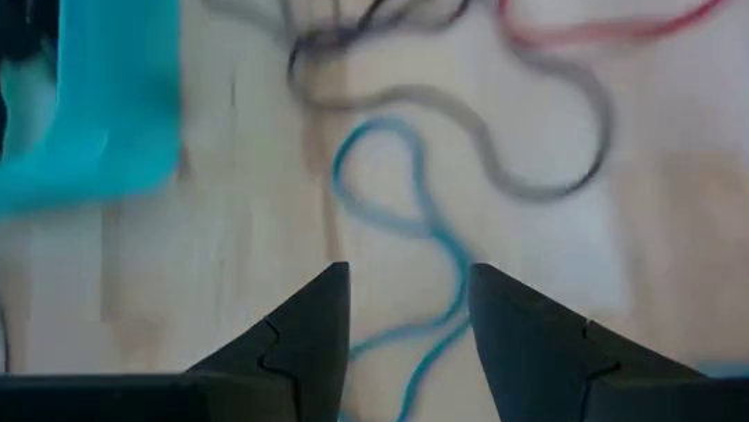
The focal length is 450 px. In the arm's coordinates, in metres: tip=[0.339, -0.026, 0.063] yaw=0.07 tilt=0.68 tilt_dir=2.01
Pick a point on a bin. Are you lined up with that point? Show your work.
Bin: at (75, 103)
Going straight down, the gripper lands at: (442, 299)
Error right in the picture ~ -0.112 m
Error up in the picture ~ 0.062 m
Picture right, in the arm's axes = (cos(yaw), sin(yaw)) = (cos(0.07), sin(0.07)) = (0.998, 0.070)
Picture up, in the arm's axes = (-sin(yaw), cos(yaw)) = (-0.070, 0.998)
Move = error right * picture right + error up * picture up = -0.112 * (0.998, 0.070) + 0.062 * (-0.070, 0.998) = (-0.116, 0.054) m
Target = tip + move = (0.339, -0.026) + (-0.116, 0.054) = (0.223, 0.028) m
Distance to move = sqrt((-0.116)**2 + 0.054**2) = 0.128 m
Lined up (within 0.02 m)? 0.128 >= 0.02, so no
